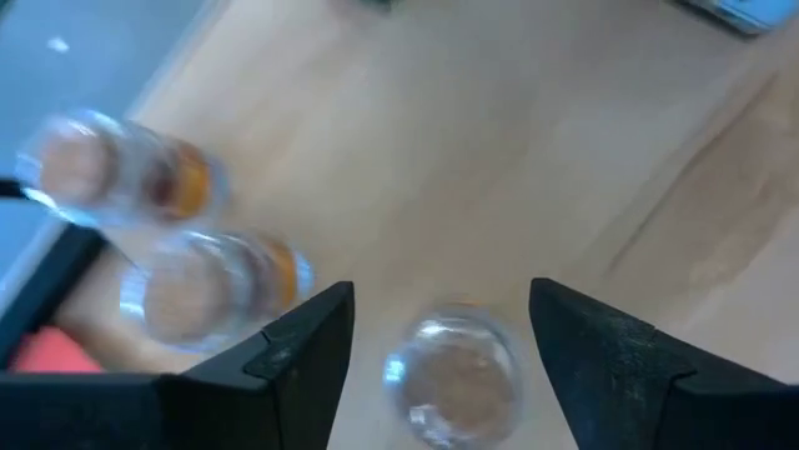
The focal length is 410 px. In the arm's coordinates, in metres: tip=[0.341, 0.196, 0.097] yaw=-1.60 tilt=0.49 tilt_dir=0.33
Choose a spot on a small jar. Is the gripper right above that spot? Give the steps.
Small jar: pixel (115, 174)
Spot straight below the gripper: (453, 289)
Offset right in the picture: about -0.112 m
Offset up in the picture: about 0.041 m
Picture right, in the arm's axes = (cos(yaw), sin(yaw)) = (cos(-1.60), sin(-1.60)) = (-0.029, -1.000)
Picture up, in the arm's axes = (-sin(yaw), cos(yaw)) = (1.000, -0.029)
Move = offset right * picture right + offset up * picture up = -0.112 * (-0.029, -1.000) + 0.041 * (1.000, -0.029) = (0.044, 0.111) m
New position = tip + move = (0.341, 0.196) + (0.044, 0.111) = (0.385, 0.307) m
Length of the move = sqrt(0.044^2 + 0.111^2) = 0.119 m
Lined up (within 0.02 m)? 0.119 >= 0.02, so no
